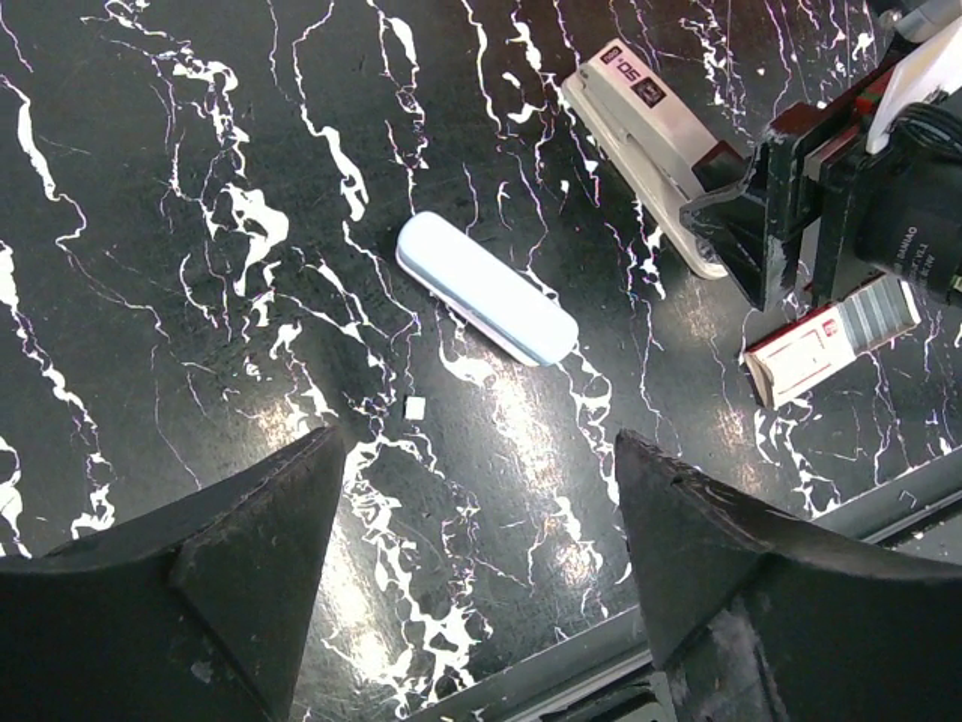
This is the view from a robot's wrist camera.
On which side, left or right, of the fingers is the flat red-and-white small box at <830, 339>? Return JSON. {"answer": "right"}
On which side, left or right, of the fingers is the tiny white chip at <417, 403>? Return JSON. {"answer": "left"}
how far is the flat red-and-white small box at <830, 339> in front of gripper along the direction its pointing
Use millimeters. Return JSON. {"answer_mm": 176}
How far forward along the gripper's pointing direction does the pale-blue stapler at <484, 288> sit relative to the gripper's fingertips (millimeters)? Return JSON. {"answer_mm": 138}
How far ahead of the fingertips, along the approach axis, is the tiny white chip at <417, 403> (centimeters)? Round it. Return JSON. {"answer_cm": 11}
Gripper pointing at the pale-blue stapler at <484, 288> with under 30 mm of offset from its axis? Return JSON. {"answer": false}
